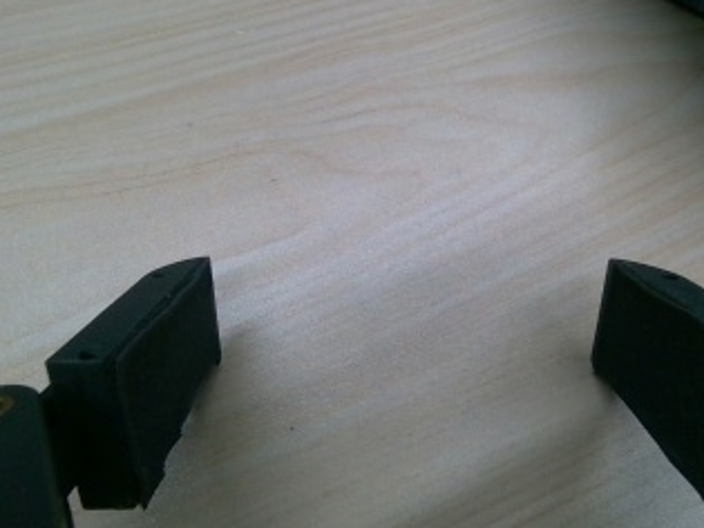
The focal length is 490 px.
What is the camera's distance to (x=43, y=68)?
145mm

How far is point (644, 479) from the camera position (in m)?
0.088

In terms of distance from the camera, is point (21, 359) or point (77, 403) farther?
point (21, 359)

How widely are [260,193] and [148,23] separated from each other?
79 mm

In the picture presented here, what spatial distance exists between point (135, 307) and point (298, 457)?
4.3 cm

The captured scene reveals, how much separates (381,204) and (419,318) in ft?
0.102

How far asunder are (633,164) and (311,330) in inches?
3.68

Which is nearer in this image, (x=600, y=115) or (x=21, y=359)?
(x=21, y=359)

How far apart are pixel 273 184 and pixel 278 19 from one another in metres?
0.066

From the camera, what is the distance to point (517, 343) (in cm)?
10.2

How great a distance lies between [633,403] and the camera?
79 millimetres

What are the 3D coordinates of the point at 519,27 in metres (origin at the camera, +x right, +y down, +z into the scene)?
(0.053, -0.074, 0.151)

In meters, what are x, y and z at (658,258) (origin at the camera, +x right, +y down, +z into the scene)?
(0.071, -0.001, 0.110)

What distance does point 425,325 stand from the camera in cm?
10.4

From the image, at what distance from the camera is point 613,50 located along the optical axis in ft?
0.475

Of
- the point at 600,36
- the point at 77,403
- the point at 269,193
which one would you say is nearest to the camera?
the point at 77,403

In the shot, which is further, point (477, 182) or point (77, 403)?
point (477, 182)

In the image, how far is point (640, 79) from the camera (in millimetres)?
139

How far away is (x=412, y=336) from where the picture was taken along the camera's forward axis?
0.103 meters

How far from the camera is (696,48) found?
0.145 m

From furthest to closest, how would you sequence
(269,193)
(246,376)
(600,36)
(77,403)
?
1. (600,36)
2. (269,193)
3. (246,376)
4. (77,403)

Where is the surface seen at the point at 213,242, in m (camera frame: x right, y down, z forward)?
(-0.032, -0.005, 0.115)

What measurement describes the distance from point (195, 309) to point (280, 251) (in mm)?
36
